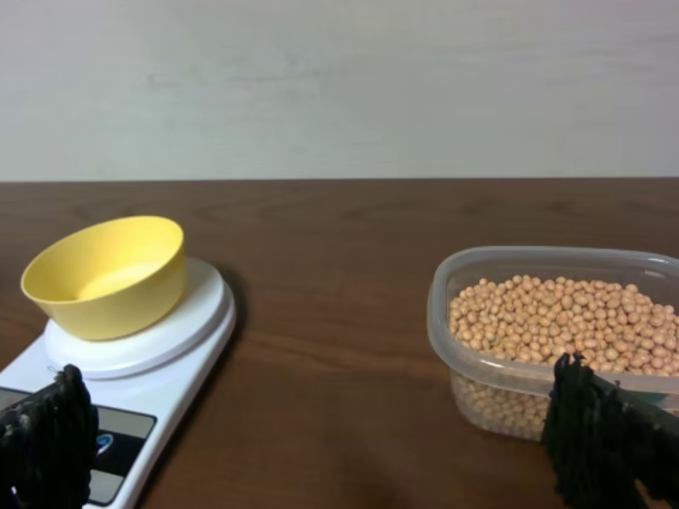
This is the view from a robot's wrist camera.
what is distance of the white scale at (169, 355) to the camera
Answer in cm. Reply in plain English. Relative to the camera, the white scale at (169, 355) sits at a depth of 30.6 centimeters.
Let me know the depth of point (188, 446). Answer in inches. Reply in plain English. The camera is separated from point (188, 446) by 11.3 inches.
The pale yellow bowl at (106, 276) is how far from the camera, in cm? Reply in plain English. From where the picture was taken, the pale yellow bowl at (106, 276) is about 37.2 centimeters away.
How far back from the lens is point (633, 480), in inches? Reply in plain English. The range from the camera to point (633, 480) is 2.7 inches.
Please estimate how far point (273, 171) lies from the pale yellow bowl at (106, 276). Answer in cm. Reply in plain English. Measured point to point, point (273, 171) and the pale yellow bowl at (106, 276) are 31.4 centimeters apart.
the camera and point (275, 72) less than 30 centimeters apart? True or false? False
